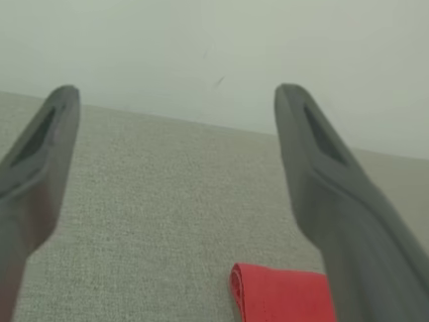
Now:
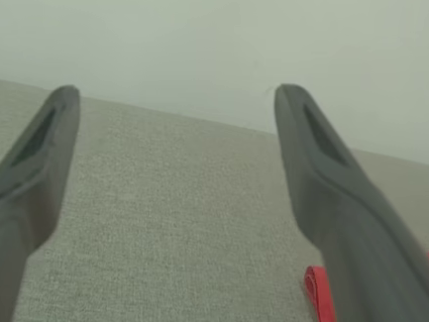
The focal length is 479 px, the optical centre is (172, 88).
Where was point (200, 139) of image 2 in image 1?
[142, 137]
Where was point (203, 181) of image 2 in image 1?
[142, 186]
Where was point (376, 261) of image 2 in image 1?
on the gripper
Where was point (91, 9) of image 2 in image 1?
out of view
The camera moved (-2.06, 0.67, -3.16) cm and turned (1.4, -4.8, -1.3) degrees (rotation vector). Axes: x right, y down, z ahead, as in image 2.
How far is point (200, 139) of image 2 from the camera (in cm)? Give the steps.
Match in image 1: (142, 137)
Lens distortion: small
Corrected for the turn = (142, 137) rotated by (-1.4, 4.8, 1.3) degrees = (181, 149)
Parallax in x = 181 − 200 = -19 px
Pixels from centre = 181 − 172 = 9 px
Depth = (focal length × move right − pixels from centre × move ahead) ÷ parallax = (479 × (-2.06) − 9 × (-3.16)) ÷ (-19) = (-986.74 − (-28.44)) ÷ (-19) = -958.3 ÷ (-19) = 50.4 cm
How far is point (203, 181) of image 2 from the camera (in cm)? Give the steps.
Match in image 1: (142, 186)
Lens distortion: small
Corrected for the turn = (142, 186) rotated by (-1.4, 4.8, 1.3) degrees = (180, 198)
Parallax in x = 180 − 203 = -23 px
Pixels from centre = 180 − 172 = 8 px
Depth = (focal length × move right − pixels from centre × move ahead) ÷ parallax = (479 × (-2.06) − 8 × (-3.16)) ÷ (-23) = (-986.74 − (-25.28)) ÷ (-23) = -961.46 ÷ (-23) = 41.8 cm
